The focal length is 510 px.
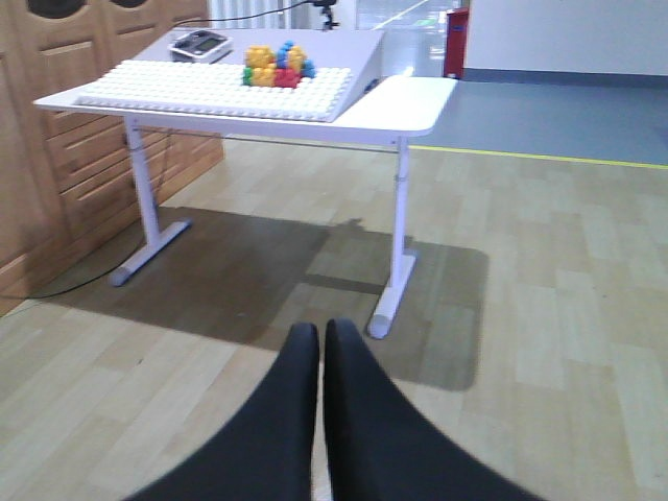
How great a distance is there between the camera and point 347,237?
208.6cm

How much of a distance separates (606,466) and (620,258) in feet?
3.22

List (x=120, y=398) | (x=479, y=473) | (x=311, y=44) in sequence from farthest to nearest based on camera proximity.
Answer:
(x=311, y=44)
(x=120, y=398)
(x=479, y=473)

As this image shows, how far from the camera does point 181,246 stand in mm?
2038

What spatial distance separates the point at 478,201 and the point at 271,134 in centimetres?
135.8

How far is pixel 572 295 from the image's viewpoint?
1.70m

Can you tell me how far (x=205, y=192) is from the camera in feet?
8.22

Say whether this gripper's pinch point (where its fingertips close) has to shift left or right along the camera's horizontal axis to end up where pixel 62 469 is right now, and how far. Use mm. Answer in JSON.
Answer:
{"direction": "left", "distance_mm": 580}

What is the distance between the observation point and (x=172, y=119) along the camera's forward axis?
54.08 inches

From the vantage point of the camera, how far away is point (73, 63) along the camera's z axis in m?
1.80

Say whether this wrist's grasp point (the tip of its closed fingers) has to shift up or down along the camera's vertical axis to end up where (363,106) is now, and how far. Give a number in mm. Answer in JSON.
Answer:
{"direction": "up", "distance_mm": 353}

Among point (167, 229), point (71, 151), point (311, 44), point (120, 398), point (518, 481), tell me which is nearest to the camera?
point (518, 481)

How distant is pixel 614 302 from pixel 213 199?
65.83 inches

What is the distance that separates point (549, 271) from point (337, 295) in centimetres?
75.8

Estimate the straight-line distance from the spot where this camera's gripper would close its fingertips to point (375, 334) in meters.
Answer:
1.44

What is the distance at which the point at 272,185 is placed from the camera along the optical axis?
2575 millimetres

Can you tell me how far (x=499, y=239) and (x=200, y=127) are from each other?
4.133 feet

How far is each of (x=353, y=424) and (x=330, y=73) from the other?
1394 mm

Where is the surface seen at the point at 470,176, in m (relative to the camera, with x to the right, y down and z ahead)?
(0.746, -0.264, 2.625)

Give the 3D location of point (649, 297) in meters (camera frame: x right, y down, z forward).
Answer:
(1.048, 0.221, 1.676)

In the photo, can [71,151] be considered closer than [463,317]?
No

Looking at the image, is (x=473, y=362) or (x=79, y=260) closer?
(x=473, y=362)

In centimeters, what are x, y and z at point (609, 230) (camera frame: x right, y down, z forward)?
(114.8, 0.4, 209.5)

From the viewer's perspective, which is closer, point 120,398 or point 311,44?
point 120,398

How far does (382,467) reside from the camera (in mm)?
65

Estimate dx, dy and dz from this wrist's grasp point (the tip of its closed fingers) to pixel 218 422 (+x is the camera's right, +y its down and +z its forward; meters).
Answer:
(-0.253, 0.439, 1.143)

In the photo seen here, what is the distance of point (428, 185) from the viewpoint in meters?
2.54
